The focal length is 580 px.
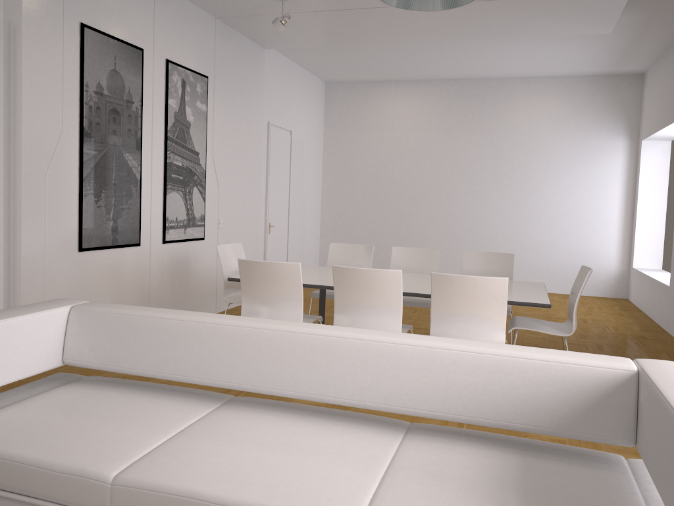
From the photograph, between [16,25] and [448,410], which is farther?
[16,25]

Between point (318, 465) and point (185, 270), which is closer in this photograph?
point (318, 465)

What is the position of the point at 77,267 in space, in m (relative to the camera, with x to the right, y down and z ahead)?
(-2.06, 0.21, 4.63)

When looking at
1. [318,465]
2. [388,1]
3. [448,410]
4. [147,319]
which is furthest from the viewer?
[388,1]

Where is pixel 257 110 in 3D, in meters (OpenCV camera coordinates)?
(-1.03, -1.69, 7.57)

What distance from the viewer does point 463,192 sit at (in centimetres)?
991

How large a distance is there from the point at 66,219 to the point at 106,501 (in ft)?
10.6

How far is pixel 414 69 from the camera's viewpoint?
30.5ft

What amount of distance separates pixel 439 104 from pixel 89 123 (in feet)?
21.8

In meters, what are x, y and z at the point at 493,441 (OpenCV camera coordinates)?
(0.56, 0.71, 2.07)

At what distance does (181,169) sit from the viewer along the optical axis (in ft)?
19.4

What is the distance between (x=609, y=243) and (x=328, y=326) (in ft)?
27.0

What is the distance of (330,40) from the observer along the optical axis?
23.5 ft

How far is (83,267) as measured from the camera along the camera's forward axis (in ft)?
15.4

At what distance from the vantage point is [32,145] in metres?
4.14

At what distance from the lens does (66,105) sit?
4.43 m

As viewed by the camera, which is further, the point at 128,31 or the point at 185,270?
the point at 185,270

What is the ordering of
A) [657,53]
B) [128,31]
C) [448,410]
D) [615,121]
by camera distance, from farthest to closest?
1. [615,121]
2. [657,53]
3. [128,31]
4. [448,410]

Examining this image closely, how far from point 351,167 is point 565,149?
3.59 meters

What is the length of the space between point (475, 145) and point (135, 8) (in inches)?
245

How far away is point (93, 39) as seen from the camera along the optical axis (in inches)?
183

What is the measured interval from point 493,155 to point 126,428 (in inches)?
340

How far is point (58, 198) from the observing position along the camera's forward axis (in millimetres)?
4402
